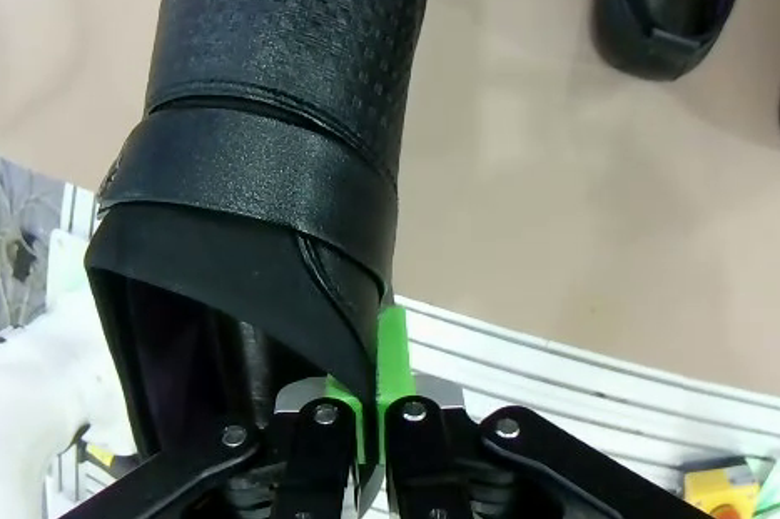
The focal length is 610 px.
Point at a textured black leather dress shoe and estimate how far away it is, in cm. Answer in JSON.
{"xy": [246, 237], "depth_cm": 11.1}
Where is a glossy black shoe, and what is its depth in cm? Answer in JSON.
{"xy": [657, 24], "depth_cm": 26.1}
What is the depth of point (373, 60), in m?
0.132
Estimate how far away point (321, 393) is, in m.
0.112
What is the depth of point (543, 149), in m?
0.371
